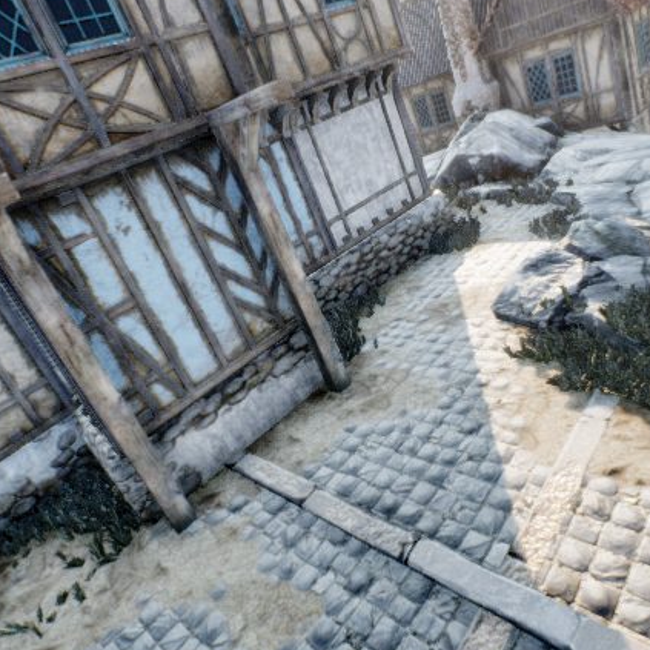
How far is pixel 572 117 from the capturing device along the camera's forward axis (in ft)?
48.2

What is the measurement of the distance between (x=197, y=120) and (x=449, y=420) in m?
4.62

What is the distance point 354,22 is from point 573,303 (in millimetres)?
6159

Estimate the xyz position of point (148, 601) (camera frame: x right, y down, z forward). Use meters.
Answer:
(-1.73, 2.70, 5.37)

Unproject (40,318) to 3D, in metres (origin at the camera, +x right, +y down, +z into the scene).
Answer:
(-2.67, -0.10, 4.85)

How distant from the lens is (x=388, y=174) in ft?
32.7

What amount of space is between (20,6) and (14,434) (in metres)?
5.38

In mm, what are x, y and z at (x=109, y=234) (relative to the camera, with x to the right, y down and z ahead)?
(-2391, -1051, 5582)

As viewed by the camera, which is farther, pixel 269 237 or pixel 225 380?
pixel 225 380

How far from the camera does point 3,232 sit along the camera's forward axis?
422 centimetres

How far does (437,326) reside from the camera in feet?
25.4

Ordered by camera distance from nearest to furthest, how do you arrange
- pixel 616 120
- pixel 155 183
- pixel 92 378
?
pixel 92 378, pixel 155 183, pixel 616 120

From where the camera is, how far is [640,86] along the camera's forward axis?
1370cm

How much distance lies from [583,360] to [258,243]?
430 cm

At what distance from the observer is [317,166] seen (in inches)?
351

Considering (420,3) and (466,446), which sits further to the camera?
(420,3)

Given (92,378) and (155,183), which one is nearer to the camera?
(92,378)

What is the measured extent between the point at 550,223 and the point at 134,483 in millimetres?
7995

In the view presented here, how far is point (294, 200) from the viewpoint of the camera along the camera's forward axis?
872 cm

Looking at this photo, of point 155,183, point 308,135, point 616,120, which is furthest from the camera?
point 616,120

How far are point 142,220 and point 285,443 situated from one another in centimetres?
333

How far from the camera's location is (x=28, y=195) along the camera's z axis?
4.94 metres

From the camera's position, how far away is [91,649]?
5.16 m
